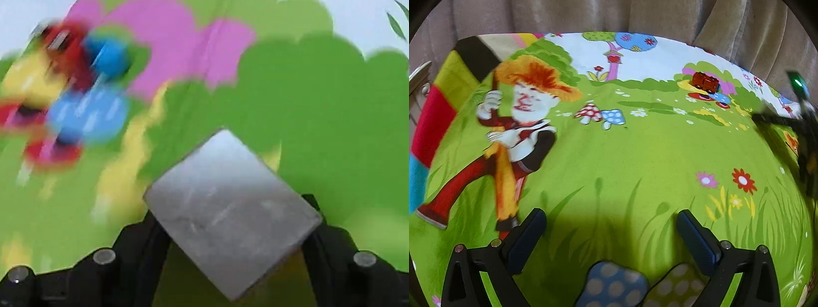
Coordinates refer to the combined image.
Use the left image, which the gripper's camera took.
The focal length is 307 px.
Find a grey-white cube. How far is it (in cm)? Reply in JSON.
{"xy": [231, 213], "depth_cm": 7.8}
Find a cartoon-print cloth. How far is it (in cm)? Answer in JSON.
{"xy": [381, 133], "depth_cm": 14.1}
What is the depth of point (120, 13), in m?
0.185
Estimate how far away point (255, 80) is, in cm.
15.8
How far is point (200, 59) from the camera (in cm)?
16.6
